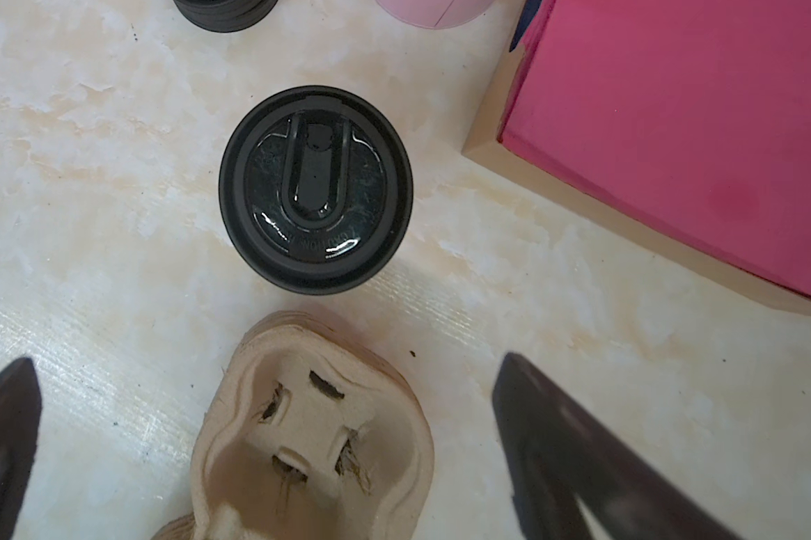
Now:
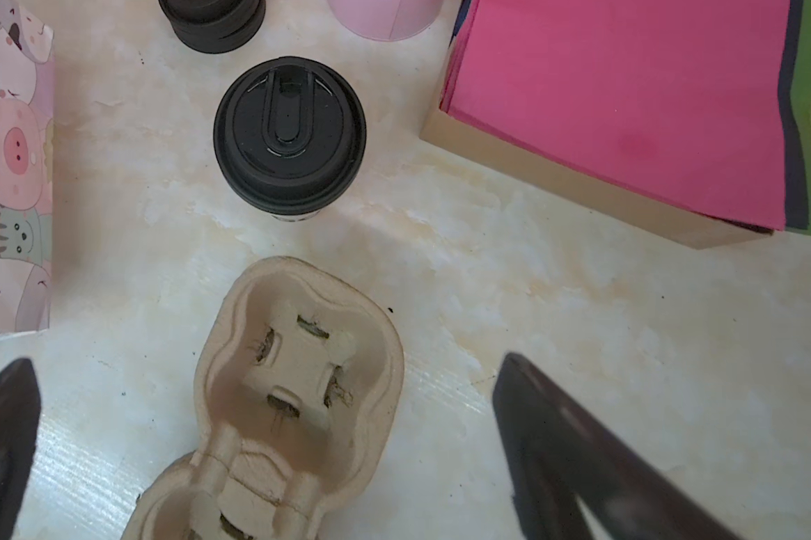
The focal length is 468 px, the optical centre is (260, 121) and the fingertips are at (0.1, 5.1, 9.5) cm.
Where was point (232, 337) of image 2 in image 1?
[236, 416]
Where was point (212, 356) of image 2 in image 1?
[212, 437]
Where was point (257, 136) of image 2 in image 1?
[274, 200]
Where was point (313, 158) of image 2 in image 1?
[344, 237]
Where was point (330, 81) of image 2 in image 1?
[370, 129]
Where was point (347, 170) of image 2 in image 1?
[385, 246]
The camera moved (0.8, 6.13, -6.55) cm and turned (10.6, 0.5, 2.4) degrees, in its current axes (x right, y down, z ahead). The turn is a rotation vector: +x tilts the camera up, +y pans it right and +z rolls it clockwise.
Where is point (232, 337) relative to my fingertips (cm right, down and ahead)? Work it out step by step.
Same point in image 1: (236, 416)
Lens distortion: small
Corrected for the turn = (236, 416) rotated by (-10.6, -0.5, -2.4) degrees = (244, 556)
Disparity in y = 556 - 337 = 219 px
Pixels from centre = 556 - 121 = 435 px
Depth = (focal length · move down - pixels from centre · move ahead) / disparity = (468 · 6.13 - 435 · (-6.55)) / 219 = (2868.84 - (-2849.25)) / 219 = 5718.09 / 219 = 26.1 cm
Right of the camera ≈ -1.5 cm
Down from the camera ≈ 11.3 cm
Offset = (right, down, depth) - fingertips = (-1.5, 11.3, 26.1) - (0.1, 5.1, 9.5) = (-1.6, 6.2, 16.6) cm
Would the fingertips close on that exact spot? no
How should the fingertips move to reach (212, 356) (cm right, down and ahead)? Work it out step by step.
Same point in image 1: (212, 437)
Lens distortion: small
Corrected for the turn = (212, 437) rotated by (-10.6, -0.5, -2.4) degrees = (217, 586)
Disparity in y = 586 - 356 = 230 px
Pixels from centre = 586 - 121 = 465 px
Depth = (focal length · move down - pixels from centre · move ahead) / disparity = (468 · 6.13 - 465 · (-6.55)) / 230 = (2868.84 - (-3045.75)) / 230 = 5914.59 / 230 = 25.7 cm
Right of the camera ≈ -2.6 cm
Down from the camera ≈ 12.1 cm
Offset = (right, down, depth) - fingertips = (-2.6, 12.1, 25.7) - (0.1, 5.1, 9.5) = (-2.7, 7.0, 16.2) cm
Would the fingertips close on that exact spot? no
